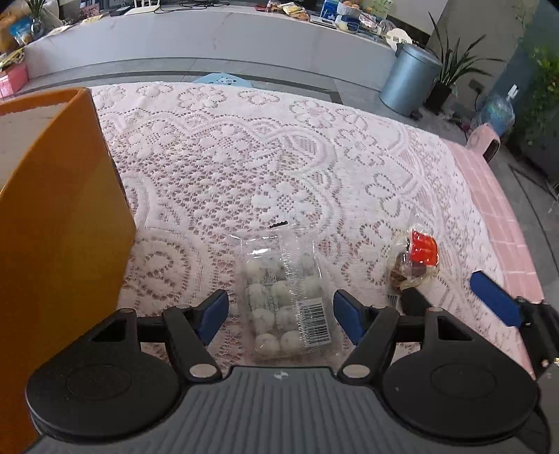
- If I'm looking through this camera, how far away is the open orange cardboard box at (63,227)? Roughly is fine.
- 8 cm
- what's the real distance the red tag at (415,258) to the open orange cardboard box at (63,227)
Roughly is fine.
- 19 cm
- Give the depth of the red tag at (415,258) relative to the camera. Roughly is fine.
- 15 cm
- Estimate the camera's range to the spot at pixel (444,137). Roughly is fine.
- 123 cm
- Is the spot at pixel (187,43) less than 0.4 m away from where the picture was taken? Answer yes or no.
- No
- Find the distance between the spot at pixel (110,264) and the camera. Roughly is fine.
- 13 cm
